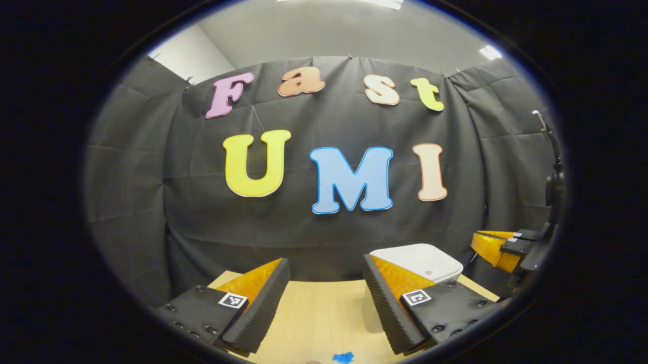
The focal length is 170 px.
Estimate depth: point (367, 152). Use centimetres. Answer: The range from the camera to point (367, 152) is 77.8 centimetres.
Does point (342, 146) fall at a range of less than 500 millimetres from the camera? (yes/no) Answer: no
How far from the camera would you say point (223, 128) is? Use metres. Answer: The distance between the lens and point (223, 128) is 0.770 metres.
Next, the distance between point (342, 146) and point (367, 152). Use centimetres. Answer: Point (342, 146) and point (367, 152) are 12.9 centimetres apart.
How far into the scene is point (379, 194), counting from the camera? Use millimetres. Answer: Point (379, 194) lies at roughly 770 millimetres from the camera.
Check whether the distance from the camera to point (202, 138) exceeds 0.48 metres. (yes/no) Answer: yes
